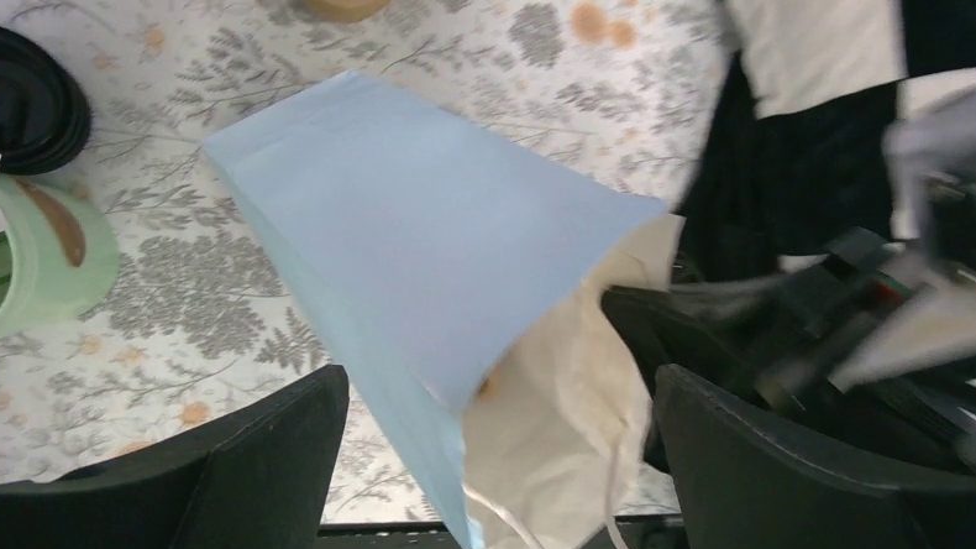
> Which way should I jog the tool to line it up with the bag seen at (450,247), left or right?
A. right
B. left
B.
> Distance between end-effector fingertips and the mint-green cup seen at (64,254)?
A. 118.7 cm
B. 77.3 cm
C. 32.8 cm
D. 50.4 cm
C.
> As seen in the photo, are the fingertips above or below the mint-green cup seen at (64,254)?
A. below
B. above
A.
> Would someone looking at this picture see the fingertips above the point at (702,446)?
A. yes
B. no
A.
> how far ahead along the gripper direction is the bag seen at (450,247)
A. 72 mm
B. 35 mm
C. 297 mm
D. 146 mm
A.
